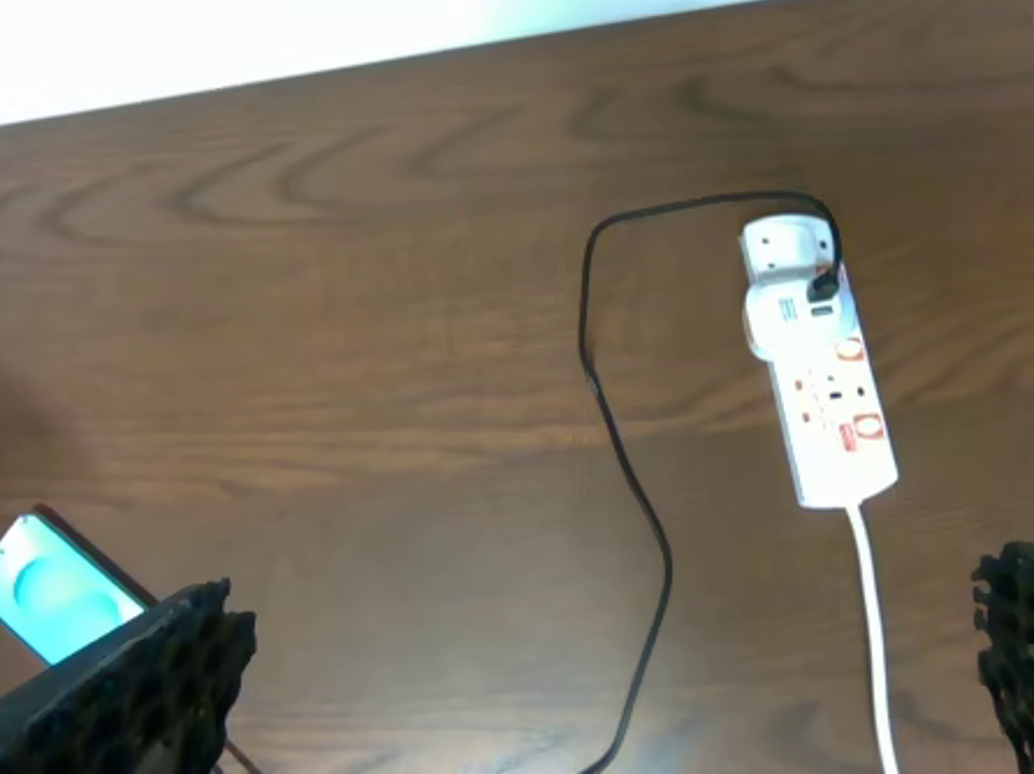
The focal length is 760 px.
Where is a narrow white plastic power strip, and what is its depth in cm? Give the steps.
Location: (805, 334)
Opposite edges: (801, 502), (896, 478)
Size in the image = sqrt((896 - 801)^2 + (502 - 478)^2) = 98 px
Actual size ≈ 6.3 cm
Depth = focal length * actual size / size in the image = 760 * 6.3 / 98 = 48.9 cm
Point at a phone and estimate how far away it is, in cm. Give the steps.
Location: (42, 585)
Opposite edges: (17, 633), (89, 554)
Size in the image = sqrt((89 - 17)^2 + (633 - 554)^2) = 107 px
Actual size ≈ 7.1 cm
Depth = focal length * actual size / size in the image = 760 * 7.1 / 107 = 50.4 cm
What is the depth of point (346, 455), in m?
0.547
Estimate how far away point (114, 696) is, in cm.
7.5
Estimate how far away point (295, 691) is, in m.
0.505
